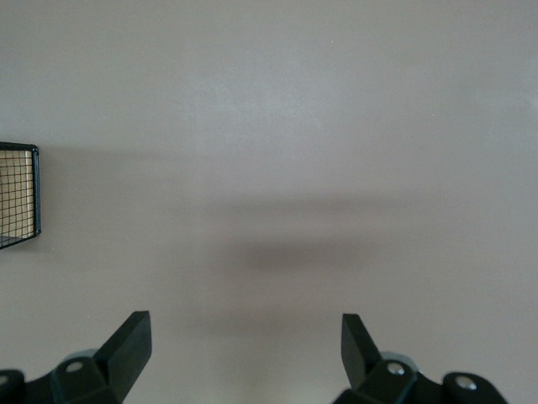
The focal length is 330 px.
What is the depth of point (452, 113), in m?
0.52
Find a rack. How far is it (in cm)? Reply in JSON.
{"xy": [18, 194], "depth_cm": 53.5}
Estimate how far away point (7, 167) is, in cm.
51.9
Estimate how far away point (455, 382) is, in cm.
9.7
